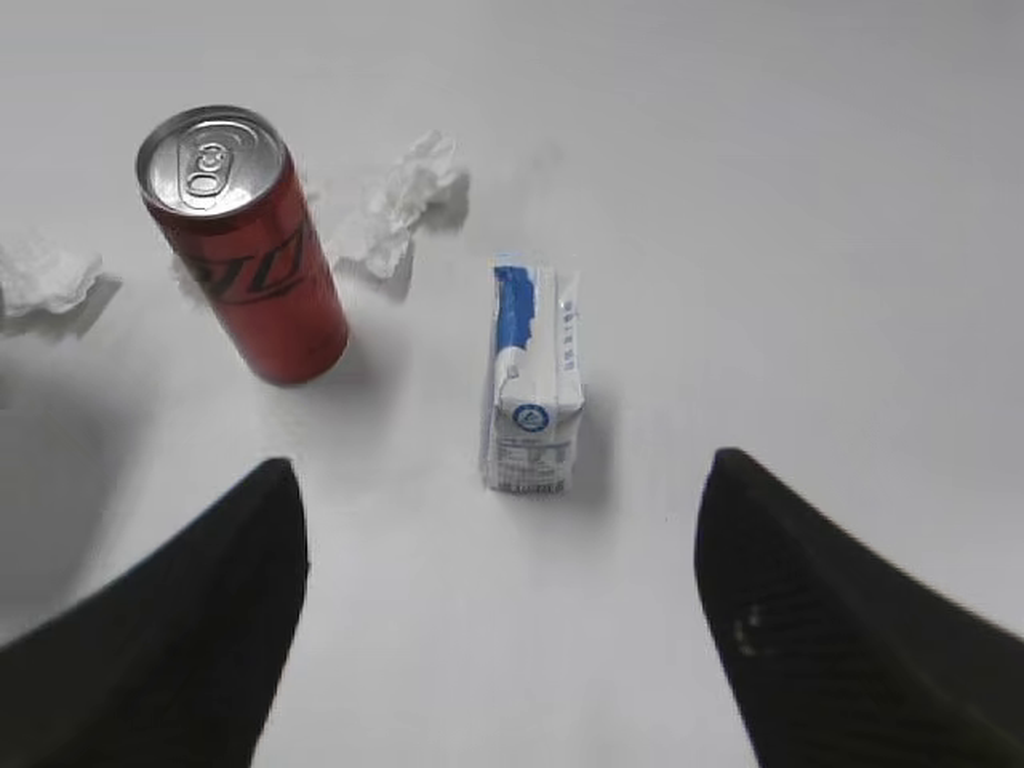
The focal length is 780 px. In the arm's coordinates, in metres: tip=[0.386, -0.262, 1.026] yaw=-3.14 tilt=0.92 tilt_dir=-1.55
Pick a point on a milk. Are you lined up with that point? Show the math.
Milk: at (536, 373)
Going straight down, the gripper lands at: (515, 682)
Offset right in the image ≈ 0.010 m
Offset up in the image ≈ 0.095 m
Image right, in the arm's axes = (cos(yaw), sin(yaw)) = (cos(-3.14), sin(-3.14)) = (-1.000, -0.002)
Image up, in the arm's axes = (-sin(yaw), cos(yaw)) = (0.002, -1.000)
Move = offset right × image right + offset up × image up = 0.010 × (-1.000, -0.002) + 0.095 × (0.002, -1.000) = (-0.010, -0.095) m
New position = tip + move = (0.386, -0.262) + (-0.010, -0.095) = (0.376, -0.357) m
Length of the move = √((-0.010)² + (-0.095)²) = 0.096 m
Lined up (within 0.02 m)? 0.096 ≥ 0.02, so no
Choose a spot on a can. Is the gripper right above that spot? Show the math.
Can: at (245, 240)
Going straight down, the gripper lands at: (515, 682)
Offset right in the image ≈ -0.096 m
Offset up in the image ≈ 0.139 m
Image right, in the arm's axes = (cos(yaw), sin(yaw)) = (cos(-3.14), sin(-3.14)) = (-1.000, -0.002)
Image up, in the arm's axes = (-sin(yaw), cos(yaw)) = (0.002, -1.000)
Move = offset right × image right + offset up × image up = -0.096 × (-1.000, -0.002) + 0.139 × (0.002, -1.000) = (0.096, -0.139) m
New position = tip + move = (0.386, -0.262) + (0.096, -0.139) = (0.482, -0.401) m
Length of the move = √(0.096² + (-0.139)²) = 0.169 m
Lined up (within 0.02 m)? 0.169 ≥ 0.02, so no
